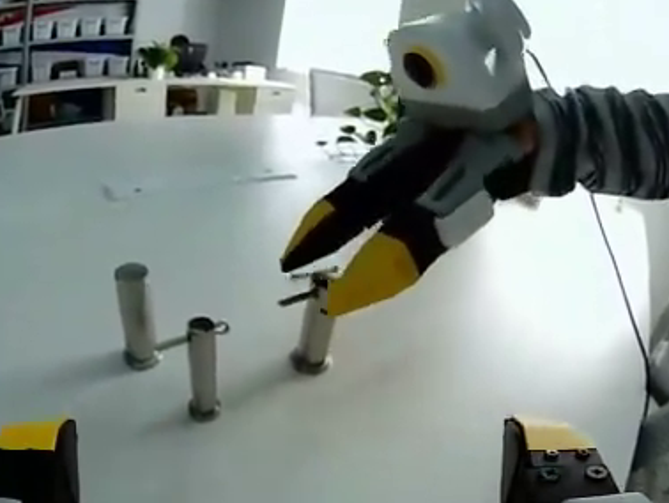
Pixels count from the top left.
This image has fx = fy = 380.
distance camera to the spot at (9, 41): 279.0cm.
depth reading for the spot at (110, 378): 19.0cm.
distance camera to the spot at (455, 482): 17.8cm.
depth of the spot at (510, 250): 51.2cm.
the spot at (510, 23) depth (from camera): 15.5cm.
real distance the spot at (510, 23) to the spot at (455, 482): 24.9cm.
